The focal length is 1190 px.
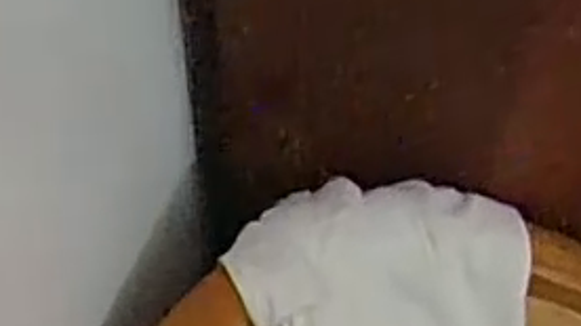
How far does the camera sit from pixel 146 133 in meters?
0.626

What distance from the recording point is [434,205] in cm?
65.5

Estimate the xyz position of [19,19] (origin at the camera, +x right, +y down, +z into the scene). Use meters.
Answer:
(-0.109, -0.058, 0.481)

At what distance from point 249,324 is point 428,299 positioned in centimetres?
11.0

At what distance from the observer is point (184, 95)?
26.73 inches

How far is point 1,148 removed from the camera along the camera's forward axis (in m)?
0.464

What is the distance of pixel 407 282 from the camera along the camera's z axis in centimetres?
64.5

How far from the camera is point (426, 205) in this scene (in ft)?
2.142

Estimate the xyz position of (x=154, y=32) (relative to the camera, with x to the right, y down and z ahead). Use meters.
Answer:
(-0.070, -0.067, 0.613)

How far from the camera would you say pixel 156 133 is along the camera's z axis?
0.642 metres

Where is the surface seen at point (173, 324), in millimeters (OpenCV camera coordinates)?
(-58, 80, 584)

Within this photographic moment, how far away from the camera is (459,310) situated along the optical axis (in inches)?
26.38

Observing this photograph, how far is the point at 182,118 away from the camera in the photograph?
0.683 meters
